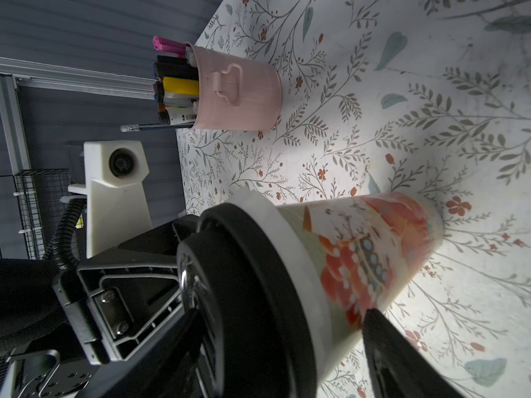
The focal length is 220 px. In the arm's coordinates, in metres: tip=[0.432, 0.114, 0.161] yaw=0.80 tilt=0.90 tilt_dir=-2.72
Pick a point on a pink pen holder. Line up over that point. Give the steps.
Pink pen holder: pixel (240, 83)
Spot straight below the gripper: (423, 236)
Error right in the image ≈ -0.197 m
Error up in the image ≈ 0.146 m
Image right, in the arm's axes = (cos(yaw), sin(yaw)) = (cos(0.80), sin(0.80)) = (0.697, 0.717)
Image up, in the arm's axes = (-sin(yaw), cos(yaw)) = (-0.717, 0.697)
Move = error right · image right + error up · image up = -0.197 · (0.697, 0.717) + 0.146 · (-0.717, 0.697) = (-0.242, -0.039) m
Goal = tip + move = (0.432, 0.114) + (-0.242, -0.039) = (0.190, 0.075) m
Length of the move = √((-0.242)² + (-0.039)²) = 0.245 m
Lined up already (within 0.02 m)? 0.245 ≥ 0.02, so no
